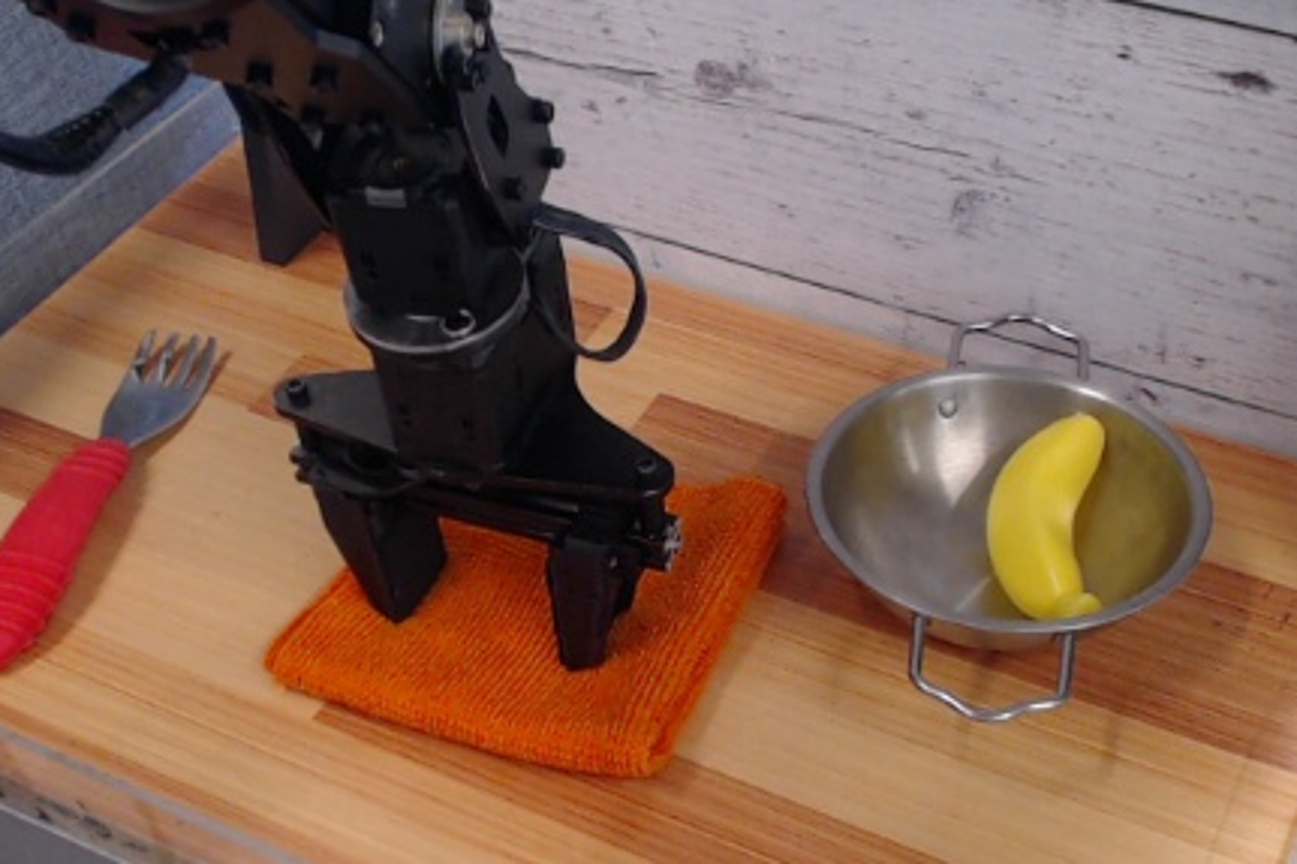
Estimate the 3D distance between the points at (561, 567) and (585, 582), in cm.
0.7
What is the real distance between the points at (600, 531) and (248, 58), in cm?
14.9
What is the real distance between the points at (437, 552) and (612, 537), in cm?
7.9
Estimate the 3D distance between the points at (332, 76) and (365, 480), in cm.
14.8
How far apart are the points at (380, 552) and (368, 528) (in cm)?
1.1
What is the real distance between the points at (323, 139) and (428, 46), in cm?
6.1
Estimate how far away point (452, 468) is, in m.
0.423
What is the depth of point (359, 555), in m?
0.461
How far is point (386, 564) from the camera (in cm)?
46.4
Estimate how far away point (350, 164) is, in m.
0.371
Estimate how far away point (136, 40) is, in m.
0.308
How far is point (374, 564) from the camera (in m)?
0.462
